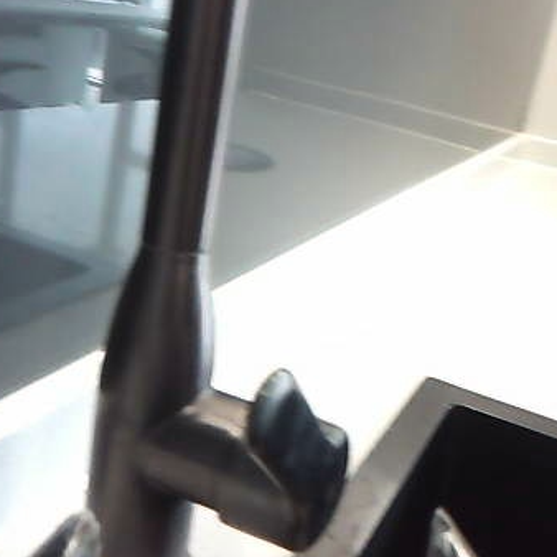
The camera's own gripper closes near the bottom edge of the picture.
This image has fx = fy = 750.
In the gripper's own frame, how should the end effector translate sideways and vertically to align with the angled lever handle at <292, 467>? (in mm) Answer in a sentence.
To line the gripper up with the angled lever handle at <292, 467> in its own frame, it should move 3 mm to the left and 75 mm down.
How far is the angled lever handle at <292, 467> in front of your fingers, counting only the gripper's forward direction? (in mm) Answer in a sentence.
The remaining forward travel before the fingers are even with the angled lever handle at <292, 467> is 87 mm.
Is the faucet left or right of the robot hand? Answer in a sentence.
In the photo, the faucet is found to the left of the gripper.
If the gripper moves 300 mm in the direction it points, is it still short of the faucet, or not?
no
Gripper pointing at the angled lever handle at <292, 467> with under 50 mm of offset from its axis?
no
